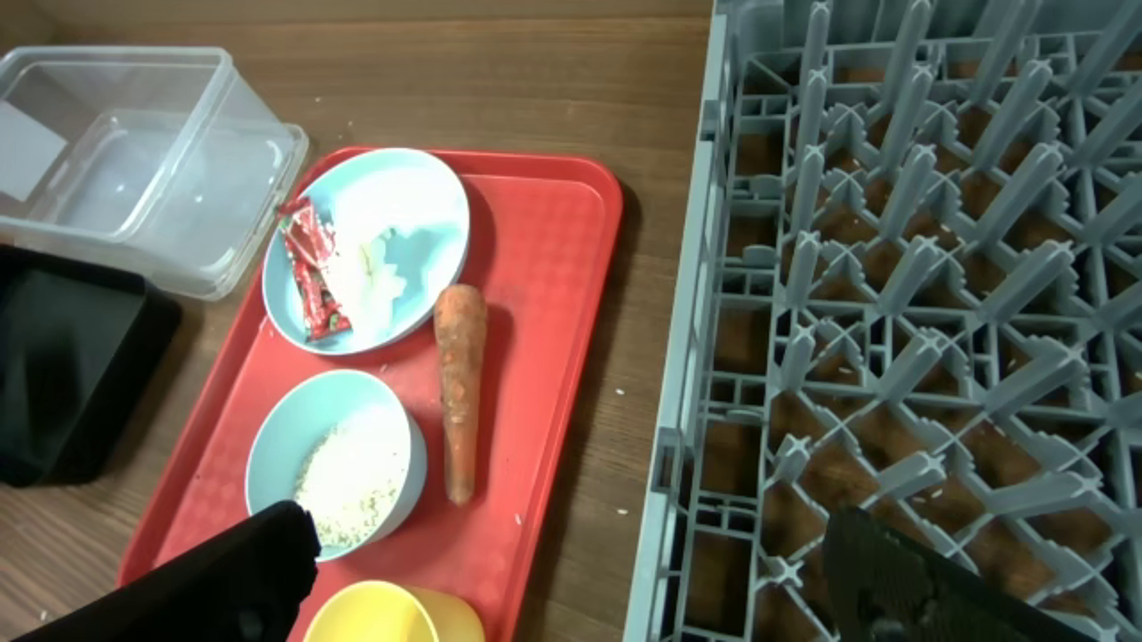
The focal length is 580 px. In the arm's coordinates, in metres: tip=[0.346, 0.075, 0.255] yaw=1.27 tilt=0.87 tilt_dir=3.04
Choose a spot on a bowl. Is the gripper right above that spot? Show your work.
Bowl: at (339, 393)
Spot straight below the gripper: (657, 557)
Error right in the image ≈ -0.214 m
Error up in the image ≈ 0.104 m
Image right, in the arm's axes = (cos(yaw), sin(yaw)) = (cos(1.27), sin(1.27)) = (0.296, 0.955)
Image up, in the arm's axes = (-sin(yaw), cos(yaw)) = (-0.955, 0.296)
Move = error right × image right + error up × image up = -0.214 × (0.296, 0.955) + 0.104 × (-0.955, 0.296) = (-0.163, -0.174) m
Target = tip + move = (0.346, 0.075) + (-0.163, -0.174) = (0.183, -0.099) m
Distance to move = √((-0.163)² + (-0.174)²) = 0.238 m
Lined up (within 0.02 m)? 0.238 ≥ 0.02, so no
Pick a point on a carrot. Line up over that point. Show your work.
Carrot: at (461, 309)
Spot straight below the gripper: (657, 557)
Error right in the image ≈ -0.128 m
Error up in the image ≈ 0.157 m
Image right, in the arm's axes = (cos(yaw), sin(yaw)) = (cos(1.27), sin(1.27)) = (0.296, 0.955)
Image up, in the arm's axes = (-sin(yaw), cos(yaw)) = (-0.955, 0.296)
Move = error right × image right + error up × image up = -0.128 × (0.296, 0.955) + 0.157 × (-0.955, 0.296) = (-0.188, -0.076) m
Target = tip + move = (0.346, 0.075) + (-0.188, -0.076) = (0.158, -0.001) m
Distance to move = √((-0.188)² + (-0.076)²) = 0.203 m
Lined up before the move (within 0.02 m)? 0.203 ≥ 0.02, so no
